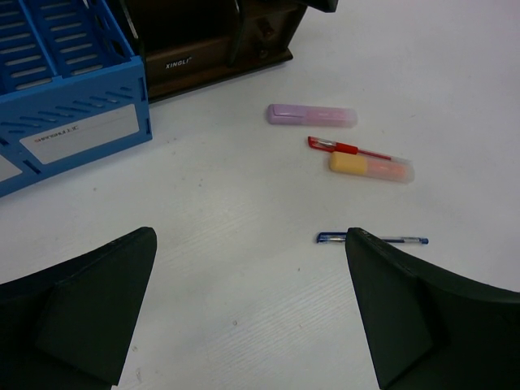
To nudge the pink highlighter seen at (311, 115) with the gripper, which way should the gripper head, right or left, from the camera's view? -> right
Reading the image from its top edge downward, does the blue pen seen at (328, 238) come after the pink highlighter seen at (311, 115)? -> yes
